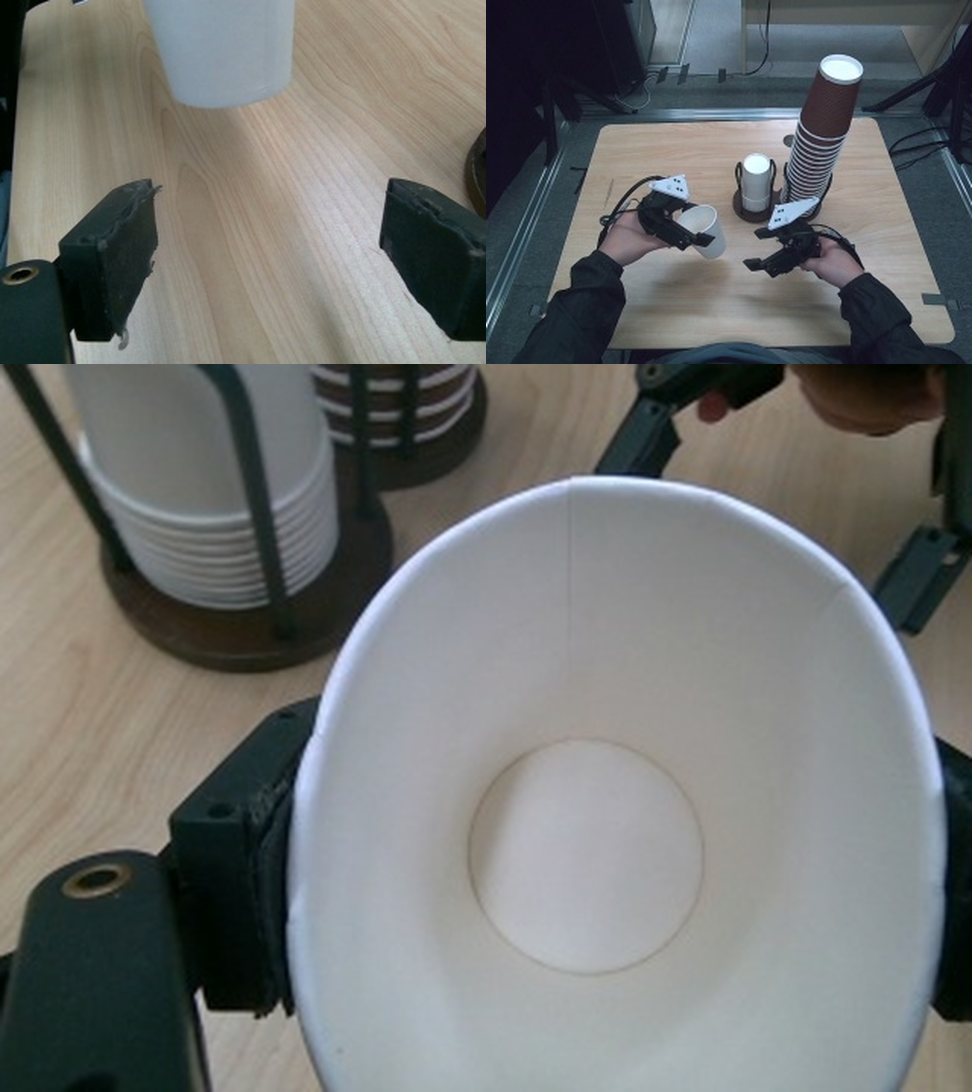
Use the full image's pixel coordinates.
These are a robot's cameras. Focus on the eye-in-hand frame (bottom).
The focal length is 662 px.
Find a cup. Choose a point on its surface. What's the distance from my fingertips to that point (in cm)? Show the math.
Where the fingertips would meet: pixel (569, 739), depth: about 11.2 cm
Cup: pixel (597, 820), depth: about 13.4 cm
Ahead = object depth - fingertip depth = 13.4 - 11.2 = 2.2 cm
Right of the fingertips: about 0.8 cm
Down from the fingertips: about 1.7 cm
Total distance = sqrt(ahead^2 + right^2 + down^2) = sqrt(2.2^2 + 0.8^2 + 1.7^2) = 2.9 cm
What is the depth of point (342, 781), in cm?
7.7
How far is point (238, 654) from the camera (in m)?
0.232
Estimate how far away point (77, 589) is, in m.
0.244
